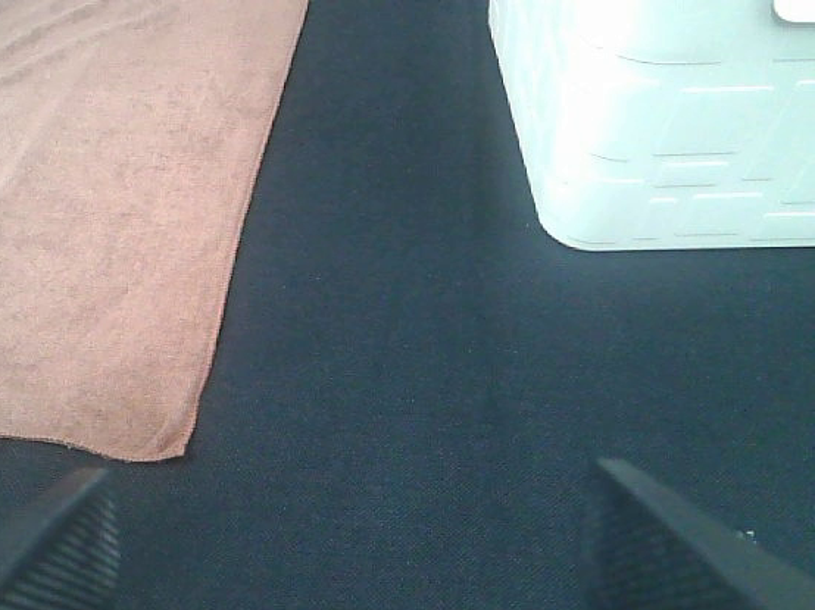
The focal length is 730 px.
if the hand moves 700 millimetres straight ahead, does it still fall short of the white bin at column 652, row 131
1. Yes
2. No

2. No

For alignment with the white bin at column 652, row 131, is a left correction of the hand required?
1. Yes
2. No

2. No

